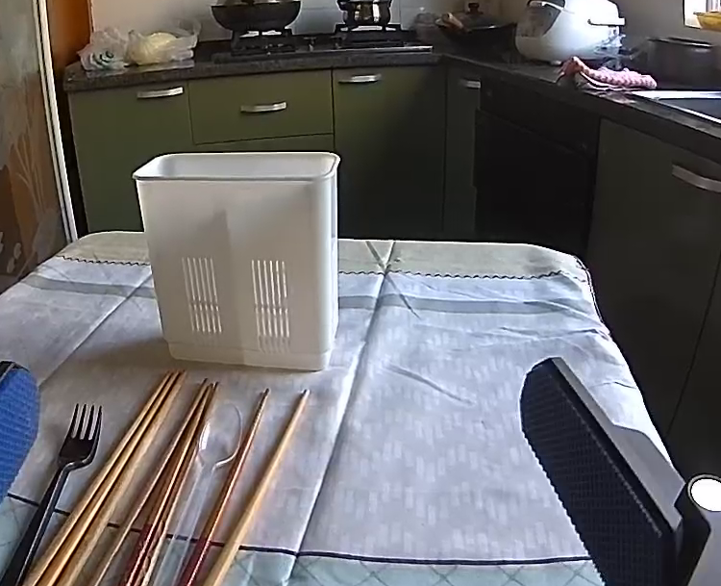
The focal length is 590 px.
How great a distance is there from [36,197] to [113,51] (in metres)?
0.710

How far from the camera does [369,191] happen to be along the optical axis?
2.071m

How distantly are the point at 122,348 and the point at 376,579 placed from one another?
0.997ft

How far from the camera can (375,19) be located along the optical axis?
79.90 inches

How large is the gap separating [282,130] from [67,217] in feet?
2.514

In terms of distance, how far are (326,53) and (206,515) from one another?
5.827 feet

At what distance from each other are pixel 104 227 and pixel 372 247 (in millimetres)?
1538

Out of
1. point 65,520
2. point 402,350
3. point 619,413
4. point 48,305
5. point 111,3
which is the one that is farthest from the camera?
point 111,3

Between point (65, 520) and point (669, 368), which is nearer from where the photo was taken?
point (65, 520)

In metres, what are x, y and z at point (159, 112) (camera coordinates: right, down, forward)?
(-0.641, -0.574, 1.758)

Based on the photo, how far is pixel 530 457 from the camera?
0.371m

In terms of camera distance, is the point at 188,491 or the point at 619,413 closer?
the point at 188,491

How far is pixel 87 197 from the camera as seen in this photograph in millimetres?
1838

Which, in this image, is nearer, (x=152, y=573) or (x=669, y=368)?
(x=152, y=573)

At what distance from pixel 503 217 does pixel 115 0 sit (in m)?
1.699

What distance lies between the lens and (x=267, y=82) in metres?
1.799

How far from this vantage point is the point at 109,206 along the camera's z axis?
73.69 inches

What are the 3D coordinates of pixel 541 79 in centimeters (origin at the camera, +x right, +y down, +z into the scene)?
(45.1, -49.6, 132.1)

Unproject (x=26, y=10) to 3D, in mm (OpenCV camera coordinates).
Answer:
(-931, -783, 1336)

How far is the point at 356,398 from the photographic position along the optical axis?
430 millimetres

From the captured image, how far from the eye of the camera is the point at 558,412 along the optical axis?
0.107 m

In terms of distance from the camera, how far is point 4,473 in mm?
94

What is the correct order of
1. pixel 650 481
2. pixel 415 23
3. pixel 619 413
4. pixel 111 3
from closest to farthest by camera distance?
1. pixel 650 481
2. pixel 619 413
3. pixel 111 3
4. pixel 415 23
